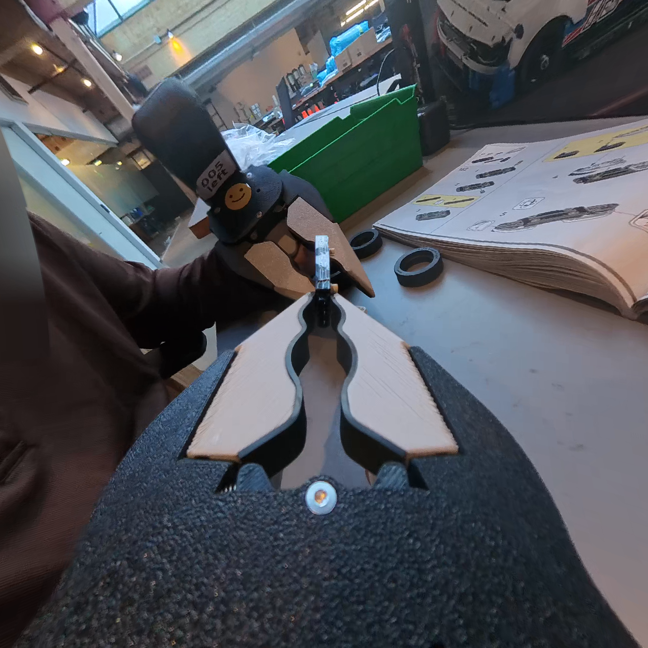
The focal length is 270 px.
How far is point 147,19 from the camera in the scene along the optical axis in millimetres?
4745

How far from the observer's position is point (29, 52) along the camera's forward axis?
3.718 m

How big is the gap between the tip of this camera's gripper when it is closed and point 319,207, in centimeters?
10.0

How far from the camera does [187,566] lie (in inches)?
1.69

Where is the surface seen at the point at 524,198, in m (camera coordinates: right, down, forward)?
(0.169, -0.106, 0.228)

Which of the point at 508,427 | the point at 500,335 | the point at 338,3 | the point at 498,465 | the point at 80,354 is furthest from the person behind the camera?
the point at 338,3

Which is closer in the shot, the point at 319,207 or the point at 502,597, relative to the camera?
the point at 502,597

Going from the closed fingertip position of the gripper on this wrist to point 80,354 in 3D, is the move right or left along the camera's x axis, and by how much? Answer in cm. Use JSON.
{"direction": "left", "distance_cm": 22.6}

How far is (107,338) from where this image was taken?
0.902 feet

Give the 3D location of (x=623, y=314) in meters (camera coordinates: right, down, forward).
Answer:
(0.166, -0.005, 0.151)

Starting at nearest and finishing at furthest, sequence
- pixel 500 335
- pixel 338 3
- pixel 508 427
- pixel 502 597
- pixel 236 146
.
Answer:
1. pixel 502 597
2. pixel 508 427
3. pixel 500 335
4. pixel 236 146
5. pixel 338 3

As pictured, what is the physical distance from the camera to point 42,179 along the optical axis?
334.7 centimetres

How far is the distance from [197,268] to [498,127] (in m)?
0.474

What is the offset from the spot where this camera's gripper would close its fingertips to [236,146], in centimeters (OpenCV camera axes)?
(-23.6, -46.6, 58.5)

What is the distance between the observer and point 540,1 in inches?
11.10

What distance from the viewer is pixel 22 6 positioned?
3120mm

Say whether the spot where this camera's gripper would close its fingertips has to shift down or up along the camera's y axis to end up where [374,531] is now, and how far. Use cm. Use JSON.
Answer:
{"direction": "down", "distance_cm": 5.0}

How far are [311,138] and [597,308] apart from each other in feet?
1.800

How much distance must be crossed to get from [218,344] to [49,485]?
0.189 metres

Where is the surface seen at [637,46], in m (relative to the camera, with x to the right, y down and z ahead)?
(0.279, -0.247, 0.242)

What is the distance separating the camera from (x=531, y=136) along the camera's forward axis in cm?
33.5

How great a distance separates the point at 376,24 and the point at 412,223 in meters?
3.798

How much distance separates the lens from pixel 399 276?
256mm

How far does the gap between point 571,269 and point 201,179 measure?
25.8 cm

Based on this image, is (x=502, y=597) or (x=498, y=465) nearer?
(x=502, y=597)

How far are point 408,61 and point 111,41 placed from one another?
7.294 m

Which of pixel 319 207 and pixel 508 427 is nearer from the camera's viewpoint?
pixel 508 427
